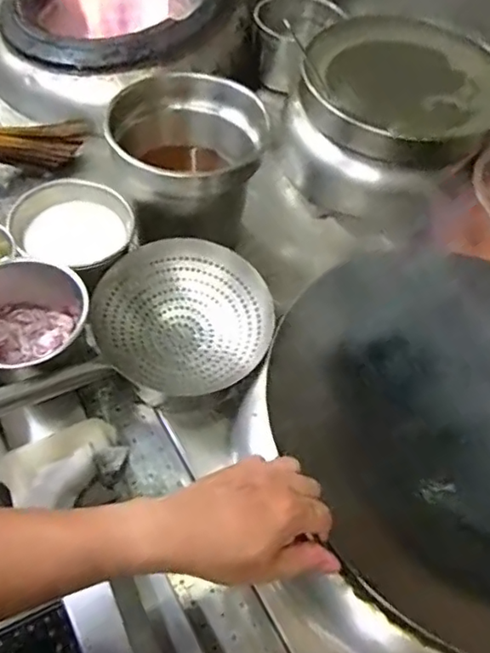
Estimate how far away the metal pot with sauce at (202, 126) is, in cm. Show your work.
Edge pixels: (103, 134), (270, 134)
Physical size ~ 25.6 cm
Size in pixels = 270 - 103 = 167 px
Focal length ~ 580 px
Distance = focal length * physical size / size in pixels = 580 * 25.6 / 167 = 88.9 cm
